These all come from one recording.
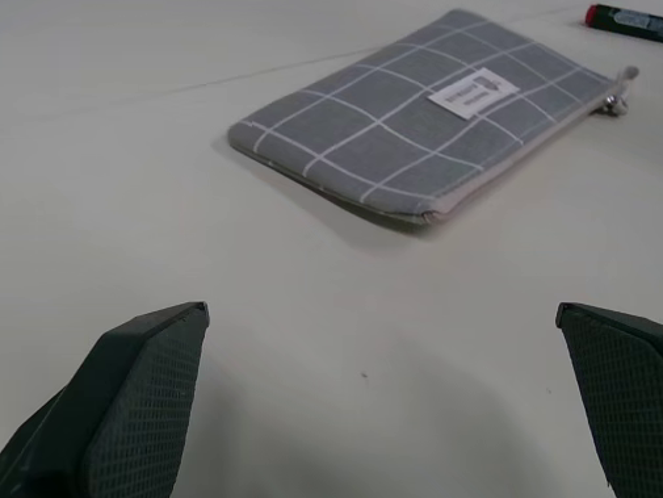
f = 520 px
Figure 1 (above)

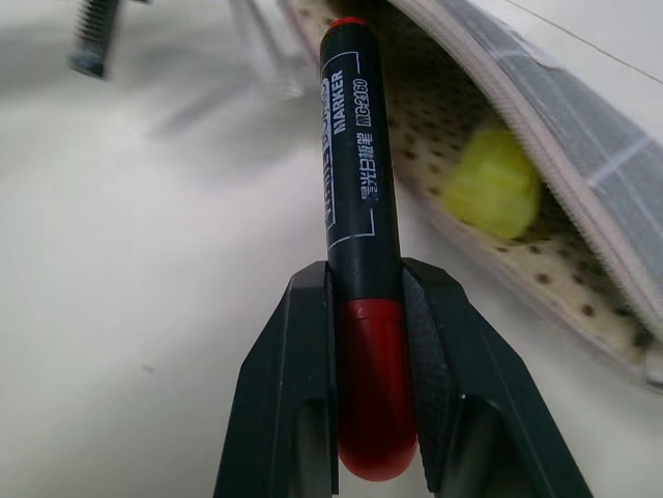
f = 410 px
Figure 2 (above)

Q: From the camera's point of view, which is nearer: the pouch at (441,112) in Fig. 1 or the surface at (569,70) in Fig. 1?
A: pouch at (441,112) in Fig. 1
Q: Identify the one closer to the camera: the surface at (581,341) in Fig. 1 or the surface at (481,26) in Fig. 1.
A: surface at (581,341) in Fig. 1
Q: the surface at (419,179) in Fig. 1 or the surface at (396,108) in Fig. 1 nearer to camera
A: surface at (419,179) in Fig. 1
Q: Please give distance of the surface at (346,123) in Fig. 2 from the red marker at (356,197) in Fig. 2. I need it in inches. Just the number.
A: 0.9
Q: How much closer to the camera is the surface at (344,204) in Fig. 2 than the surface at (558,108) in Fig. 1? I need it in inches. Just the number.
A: 7.6
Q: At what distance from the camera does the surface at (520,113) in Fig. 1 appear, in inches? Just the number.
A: 11.1
